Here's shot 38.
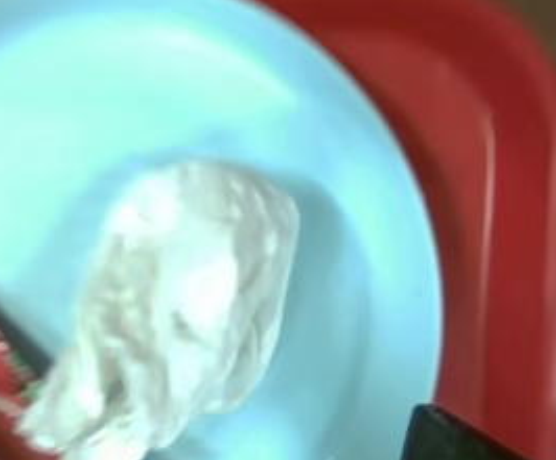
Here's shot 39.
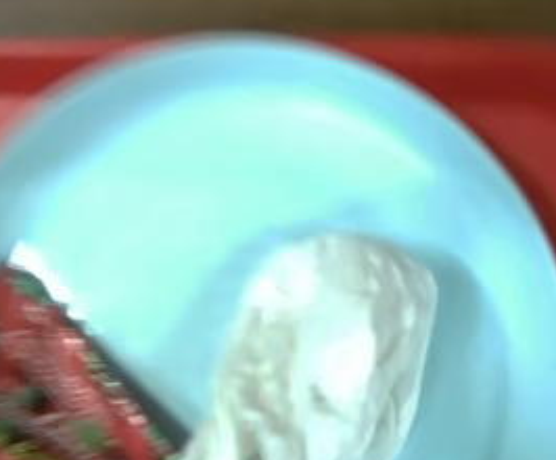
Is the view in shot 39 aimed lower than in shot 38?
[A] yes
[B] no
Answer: B
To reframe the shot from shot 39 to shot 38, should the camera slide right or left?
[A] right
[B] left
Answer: A
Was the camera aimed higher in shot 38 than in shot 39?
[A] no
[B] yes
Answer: A
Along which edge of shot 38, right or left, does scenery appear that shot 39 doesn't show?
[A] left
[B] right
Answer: B
